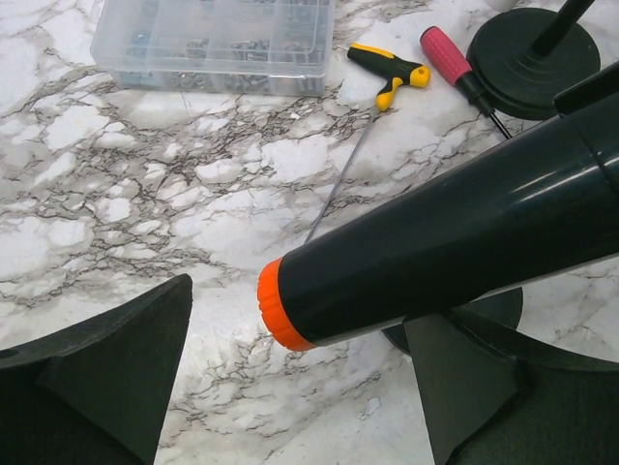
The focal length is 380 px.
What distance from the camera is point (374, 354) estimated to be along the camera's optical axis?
0.276m

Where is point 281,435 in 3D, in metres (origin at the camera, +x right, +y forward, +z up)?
(-0.021, 0.262, -0.138)

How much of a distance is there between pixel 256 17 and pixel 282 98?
7.0 cm

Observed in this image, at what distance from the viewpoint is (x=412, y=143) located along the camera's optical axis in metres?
0.326

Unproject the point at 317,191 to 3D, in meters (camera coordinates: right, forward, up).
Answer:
(0.004, 0.316, 0.038)

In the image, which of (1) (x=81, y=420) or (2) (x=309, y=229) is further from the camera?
(2) (x=309, y=229)

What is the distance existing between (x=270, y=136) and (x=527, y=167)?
0.273 metres

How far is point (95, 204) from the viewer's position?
31.9cm

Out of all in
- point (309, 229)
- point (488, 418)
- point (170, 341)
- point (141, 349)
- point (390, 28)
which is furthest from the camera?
point (390, 28)

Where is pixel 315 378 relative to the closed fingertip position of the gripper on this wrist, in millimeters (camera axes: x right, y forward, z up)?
(9, 124, -83)

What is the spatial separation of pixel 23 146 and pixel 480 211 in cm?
39.9

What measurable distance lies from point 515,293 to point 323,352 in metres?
0.145

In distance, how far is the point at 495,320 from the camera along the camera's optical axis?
26.4 centimetres

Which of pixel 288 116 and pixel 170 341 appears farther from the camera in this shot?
pixel 288 116

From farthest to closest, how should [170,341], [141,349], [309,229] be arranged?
[309,229], [170,341], [141,349]

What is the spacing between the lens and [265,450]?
0.853 ft

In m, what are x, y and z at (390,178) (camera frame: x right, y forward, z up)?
(0.065, 0.317, 0.049)

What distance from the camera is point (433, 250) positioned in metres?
0.094

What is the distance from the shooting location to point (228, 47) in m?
0.317

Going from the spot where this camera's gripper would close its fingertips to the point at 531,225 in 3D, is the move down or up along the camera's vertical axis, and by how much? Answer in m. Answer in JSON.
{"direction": "up", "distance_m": 0.021}

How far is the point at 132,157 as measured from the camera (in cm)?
33.2

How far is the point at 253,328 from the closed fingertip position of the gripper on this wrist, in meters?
0.149

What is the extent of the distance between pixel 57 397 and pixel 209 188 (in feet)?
0.861

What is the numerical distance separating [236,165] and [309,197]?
70 millimetres

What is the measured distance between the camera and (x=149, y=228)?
0.312 meters

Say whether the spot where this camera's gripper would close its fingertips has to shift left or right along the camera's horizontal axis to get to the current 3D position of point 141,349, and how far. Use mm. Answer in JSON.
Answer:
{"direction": "left", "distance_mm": 41}

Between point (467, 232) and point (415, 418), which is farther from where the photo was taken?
point (415, 418)
